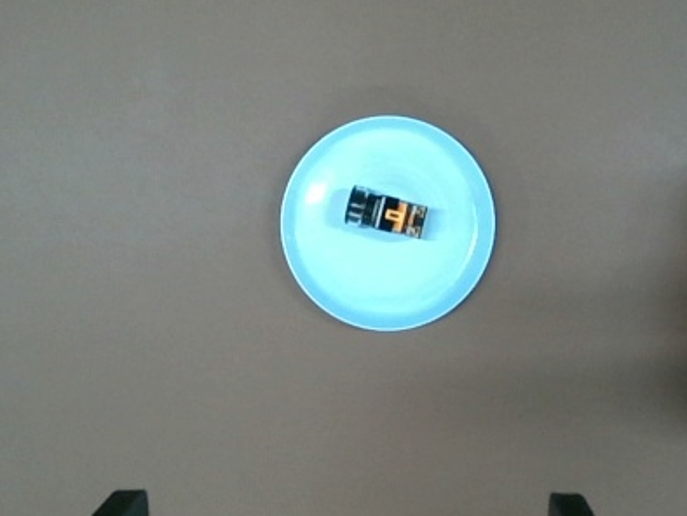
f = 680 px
The camera is separated from pixel [384, 375] by 611 mm.
Straight-line distance, pixel [384, 375] to pixel [654, 91]: 352 mm.
From the lens, pixel [112, 274] is about 618 mm away.
The image puts pixel [414, 190] at a depth of 596 mm.
In this image, the depth of pixel [114, 110] is roughly 610 mm.
